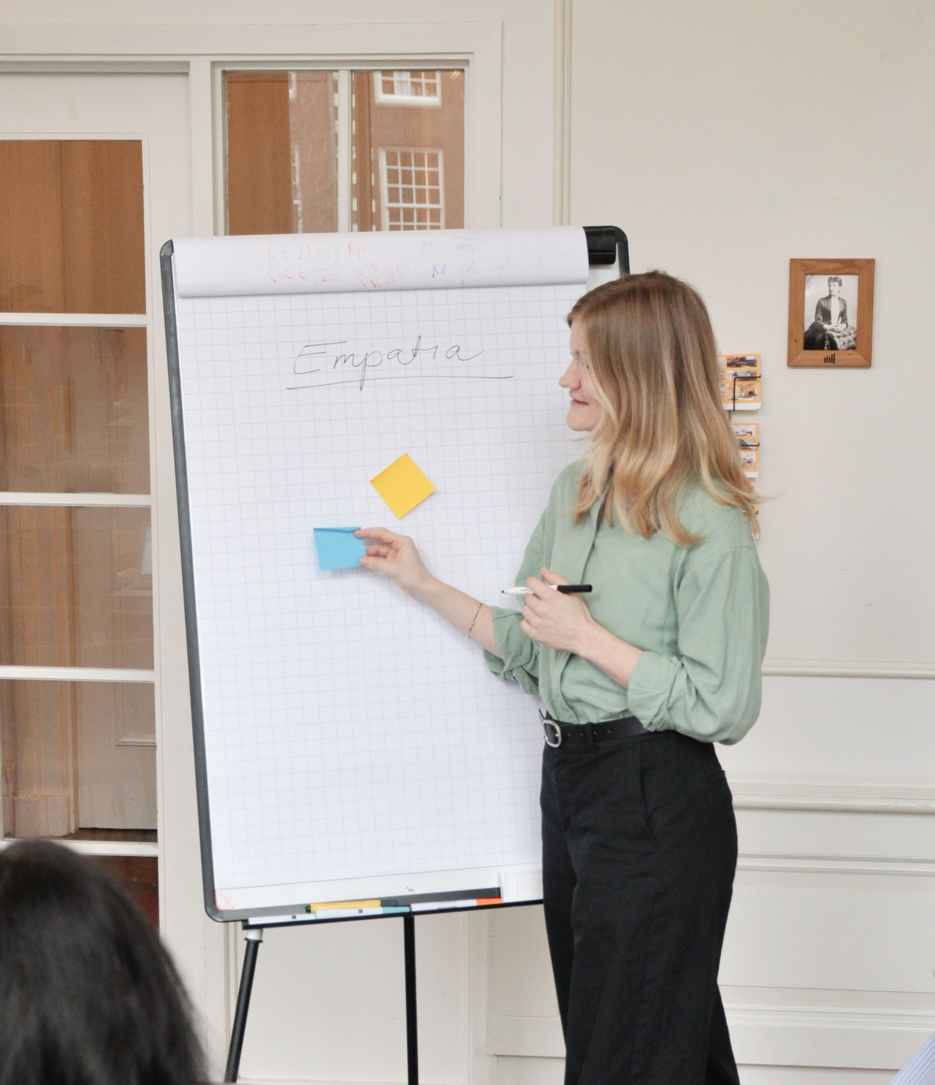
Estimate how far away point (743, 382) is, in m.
5.140
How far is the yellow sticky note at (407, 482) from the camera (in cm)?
466.9
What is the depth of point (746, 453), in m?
5.148
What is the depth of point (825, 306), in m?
5.127
